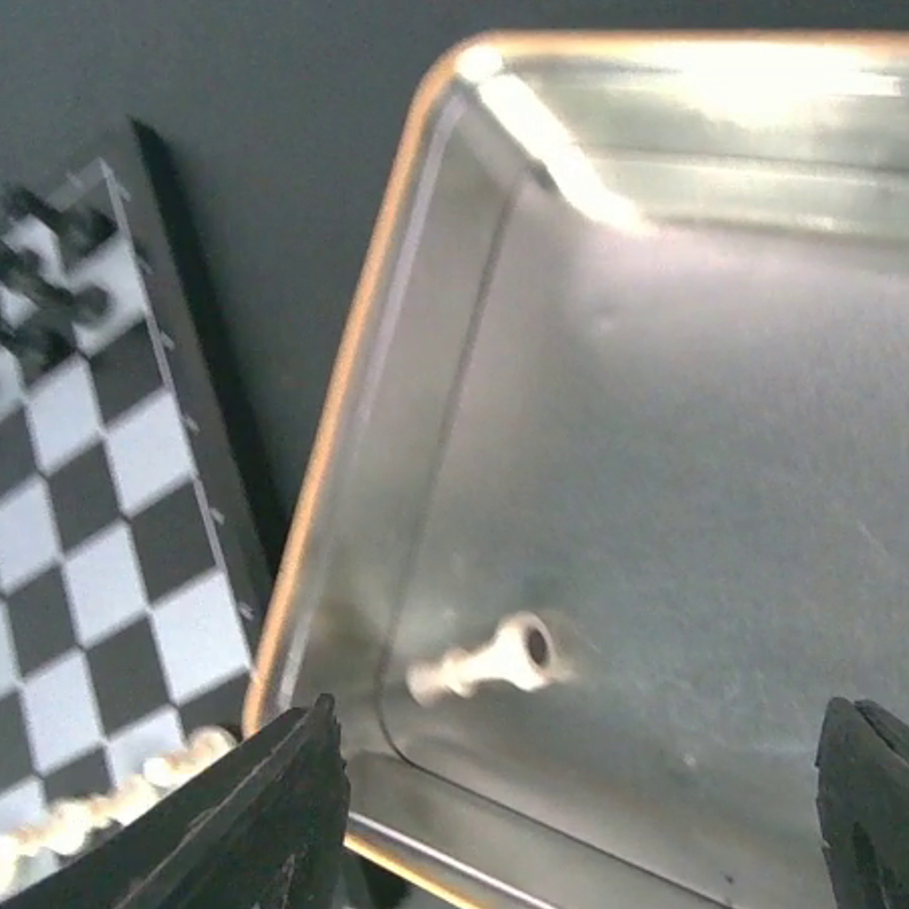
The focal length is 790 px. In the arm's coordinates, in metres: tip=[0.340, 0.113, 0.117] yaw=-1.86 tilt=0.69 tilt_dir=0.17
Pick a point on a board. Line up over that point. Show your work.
Board: at (93, 567)
Going straight down, the gripper lands at: (727, 666)
Error right in the picture ≈ -0.204 m
Error up in the picture ≈ 0.027 m
Picture right, in the arm's axes = (cos(yaw), sin(yaw)) = (cos(-1.86), sin(-1.86)) = (-0.285, -0.958)
Picture up, in the arm's axes = (-sin(yaw), cos(yaw)) = (0.958, -0.285)
Move = error right * picture right + error up * picture up = -0.204 * (-0.285, -0.958) + 0.027 * (0.958, -0.285) = (0.084, 0.188) m
Goal = tip + move = (0.340, 0.113) + (0.084, 0.188) = (0.424, 0.301) m
Distance to move = sqrt(0.084^2 + 0.188^2) = 0.206 m
Already lined up (within 0.02 m)? 0.206 >= 0.02, so no
